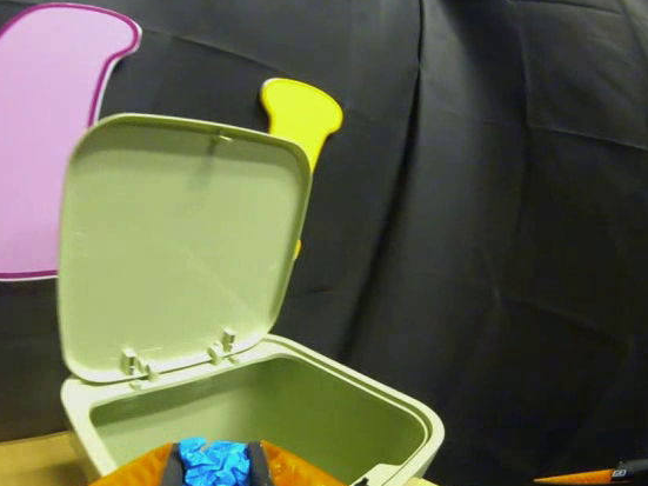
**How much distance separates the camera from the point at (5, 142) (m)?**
Around 0.227 metres

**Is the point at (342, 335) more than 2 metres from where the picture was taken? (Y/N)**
N

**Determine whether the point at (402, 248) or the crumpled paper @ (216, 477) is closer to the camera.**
The crumpled paper @ (216, 477)

